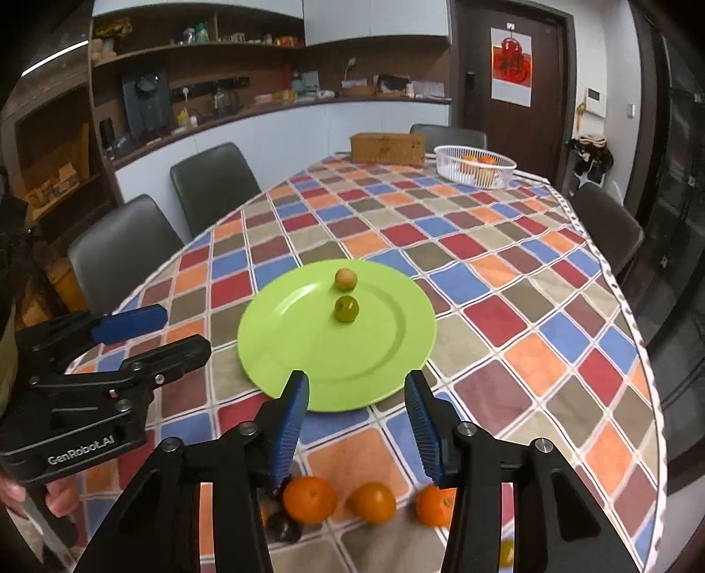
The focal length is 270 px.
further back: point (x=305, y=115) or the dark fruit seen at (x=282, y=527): point (x=305, y=115)
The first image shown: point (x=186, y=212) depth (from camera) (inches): 33.2
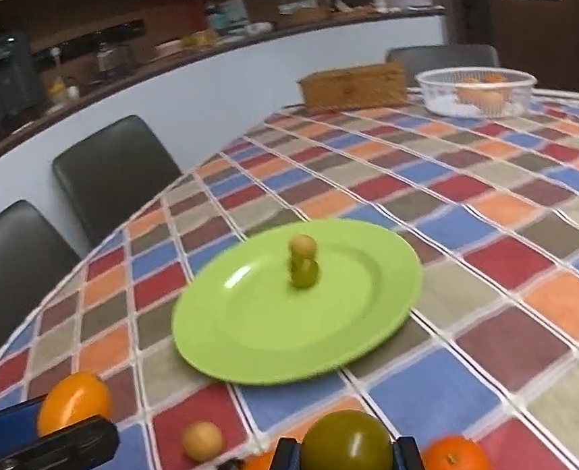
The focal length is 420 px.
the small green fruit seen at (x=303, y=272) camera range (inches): 14.3
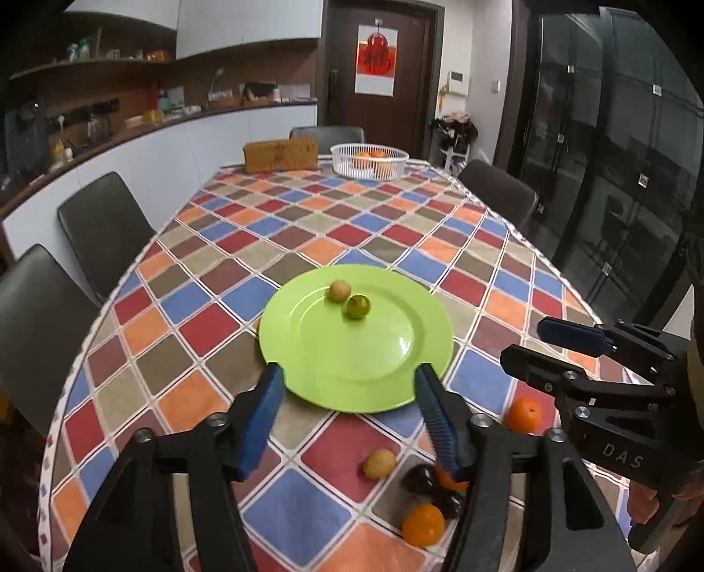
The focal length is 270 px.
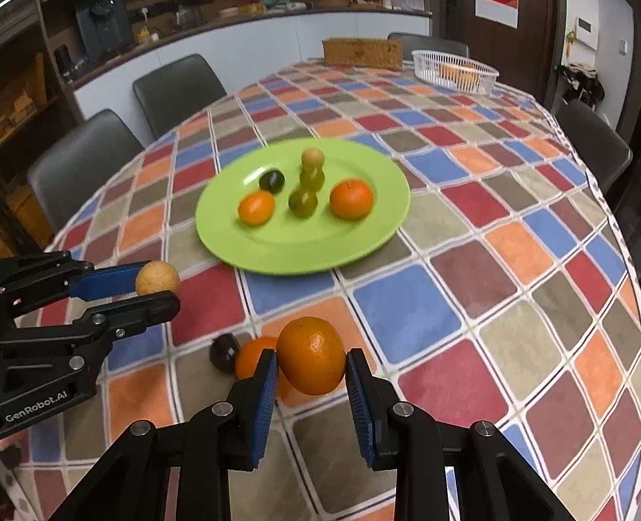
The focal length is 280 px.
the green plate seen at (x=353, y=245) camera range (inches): 8.9
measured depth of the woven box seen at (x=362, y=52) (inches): 27.6
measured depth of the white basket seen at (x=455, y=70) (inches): 21.3
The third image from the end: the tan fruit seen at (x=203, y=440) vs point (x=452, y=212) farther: point (x=452, y=212)
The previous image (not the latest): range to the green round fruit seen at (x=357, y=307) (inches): 12.4
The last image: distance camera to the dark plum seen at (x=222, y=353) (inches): 6.7
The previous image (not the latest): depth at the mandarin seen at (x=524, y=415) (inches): 8.1
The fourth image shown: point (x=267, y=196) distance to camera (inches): 10.1
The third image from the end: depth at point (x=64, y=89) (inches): 55.2
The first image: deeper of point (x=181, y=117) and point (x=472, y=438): point (x=181, y=117)
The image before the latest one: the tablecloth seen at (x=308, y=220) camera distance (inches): 21.1
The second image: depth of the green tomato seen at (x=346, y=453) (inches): 3.9
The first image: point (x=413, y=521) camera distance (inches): 6.2
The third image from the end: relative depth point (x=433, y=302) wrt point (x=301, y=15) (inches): -65.5
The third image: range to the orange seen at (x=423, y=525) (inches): 5.6
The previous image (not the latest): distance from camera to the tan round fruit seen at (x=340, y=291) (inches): 13.3
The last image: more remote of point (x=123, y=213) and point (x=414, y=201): point (x=123, y=213)
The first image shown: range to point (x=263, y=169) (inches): 50.1
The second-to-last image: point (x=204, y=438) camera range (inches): 2.6
